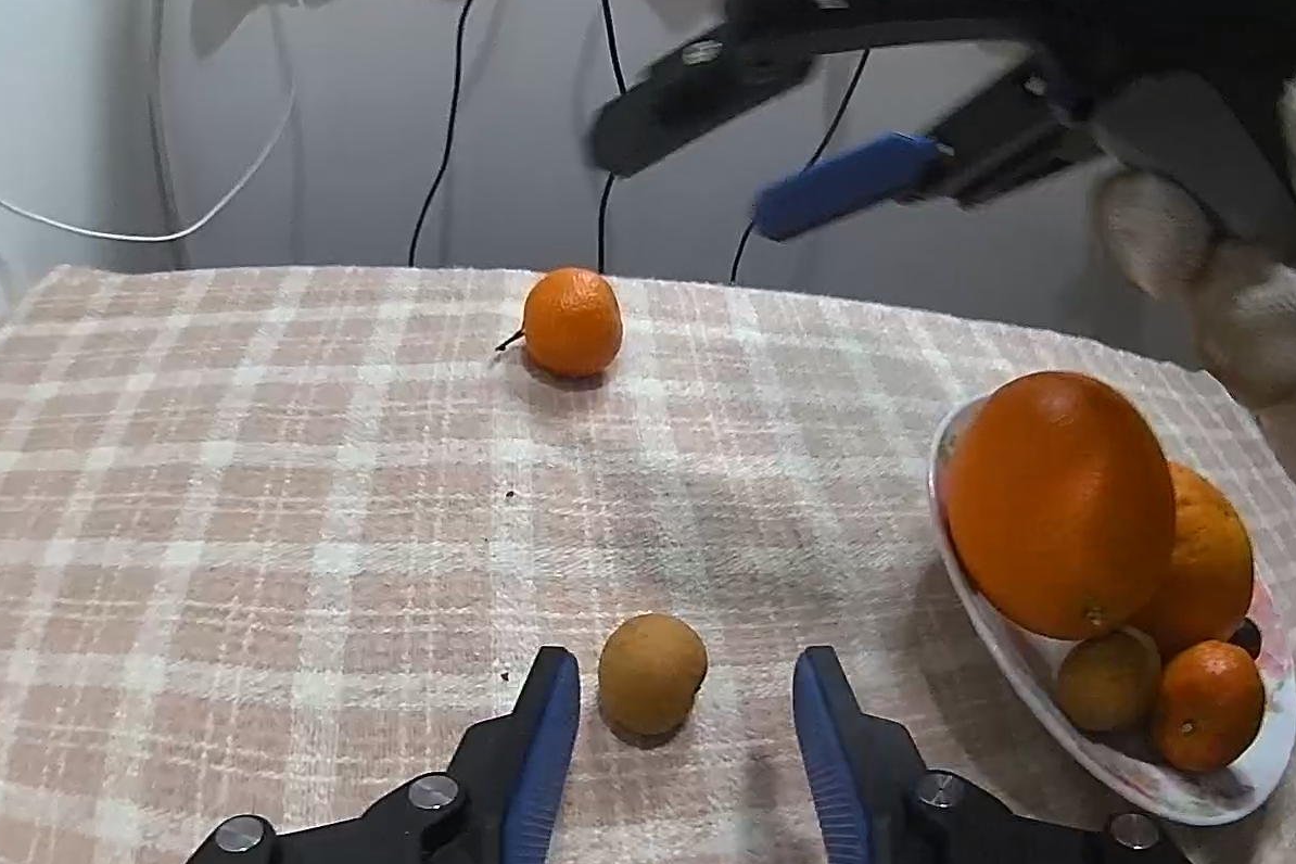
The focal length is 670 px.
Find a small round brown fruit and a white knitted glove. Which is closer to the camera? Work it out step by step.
Small round brown fruit: pixel (655, 661), depth ≈ 14.2 cm
White knitted glove: pixel (1252, 338), depth ≈ 8.4 cm
Compare the depths: 8.4 < 14.2
Closer: white knitted glove
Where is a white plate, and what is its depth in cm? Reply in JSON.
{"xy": [1216, 798], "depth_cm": 13.3}
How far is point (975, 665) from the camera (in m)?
0.184
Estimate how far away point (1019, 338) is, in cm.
35.3
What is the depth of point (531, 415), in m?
0.213
